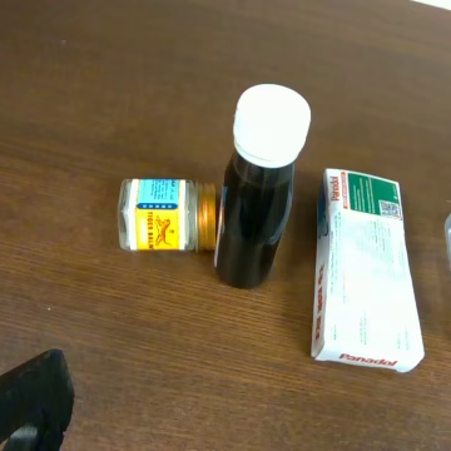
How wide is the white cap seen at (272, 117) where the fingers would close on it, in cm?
Approximately 2.9 cm
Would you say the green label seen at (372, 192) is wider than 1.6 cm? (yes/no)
Yes
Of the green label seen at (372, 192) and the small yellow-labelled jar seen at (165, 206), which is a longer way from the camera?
The green label
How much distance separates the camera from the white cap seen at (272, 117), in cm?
Approximately 16.0 cm
